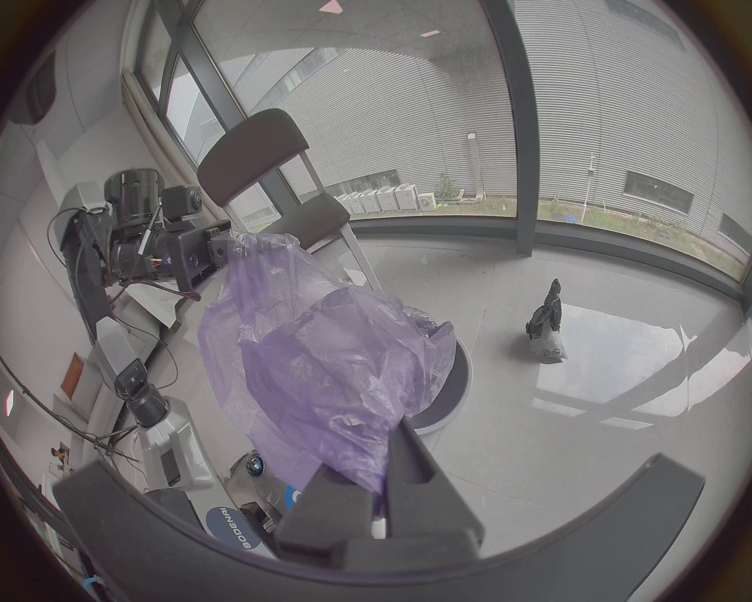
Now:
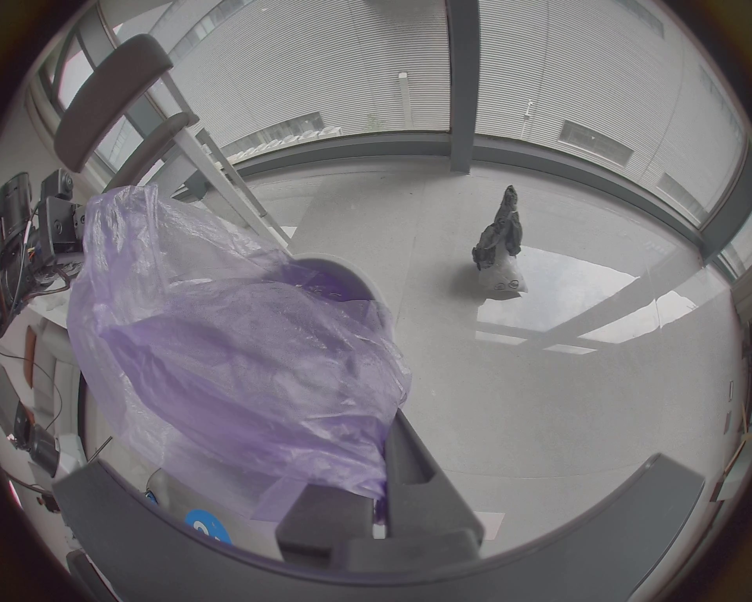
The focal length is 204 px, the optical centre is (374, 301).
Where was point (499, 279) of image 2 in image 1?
[545, 347]
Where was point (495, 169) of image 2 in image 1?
[554, 252]
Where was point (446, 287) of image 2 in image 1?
[506, 350]
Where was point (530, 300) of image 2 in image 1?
[569, 366]
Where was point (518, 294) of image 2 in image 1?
[560, 360]
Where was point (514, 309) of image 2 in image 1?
[556, 372]
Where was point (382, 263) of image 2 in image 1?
[459, 327]
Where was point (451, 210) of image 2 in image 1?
[514, 289]
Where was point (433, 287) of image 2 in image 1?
[495, 349]
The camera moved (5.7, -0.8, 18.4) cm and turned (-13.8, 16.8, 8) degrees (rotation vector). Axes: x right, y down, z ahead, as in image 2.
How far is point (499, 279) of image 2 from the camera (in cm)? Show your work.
Same point in image 1: (545, 347)
Lens distortion: too large to triangulate
Depth by eye ≈ 36.4 cm
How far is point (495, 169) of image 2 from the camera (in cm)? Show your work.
Same point in image 1: (554, 252)
Lens distortion: too large to triangulate
Depth by eye ≈ 53.8 cm
